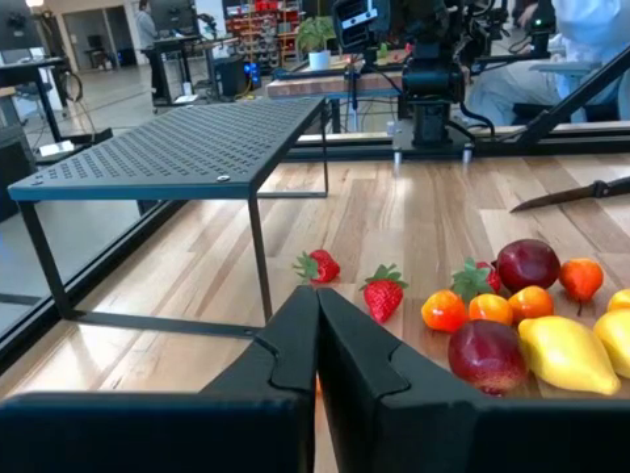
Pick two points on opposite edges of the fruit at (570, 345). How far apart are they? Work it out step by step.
Physical size ≈ 4.5 cm
Endpoints: (565, 387), (574, 321)
Apparent size = √((574 - 565)² + (387 - 321)²) = 67 px
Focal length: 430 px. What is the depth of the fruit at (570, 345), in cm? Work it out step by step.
Distance = focal length × physical size / apparent size = 430 × 4.5 / 67 = 28.9 cm
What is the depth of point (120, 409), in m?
0.04
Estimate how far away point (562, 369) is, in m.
0.27
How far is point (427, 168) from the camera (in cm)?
70.3
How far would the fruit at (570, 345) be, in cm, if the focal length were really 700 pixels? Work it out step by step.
Distance = focal length × physical size / apparent size = 700 × 4.5 / 67 = 47.0 cm
